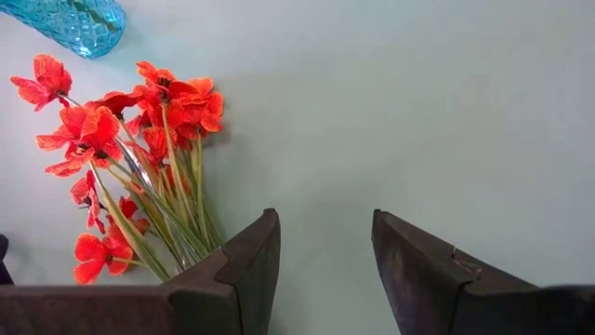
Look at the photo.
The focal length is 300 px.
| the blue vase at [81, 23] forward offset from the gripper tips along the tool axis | 0.150 m |
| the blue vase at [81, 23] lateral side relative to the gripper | Left |
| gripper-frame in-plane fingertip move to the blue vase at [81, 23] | 0.174 m to the left, then 0.082 m up |
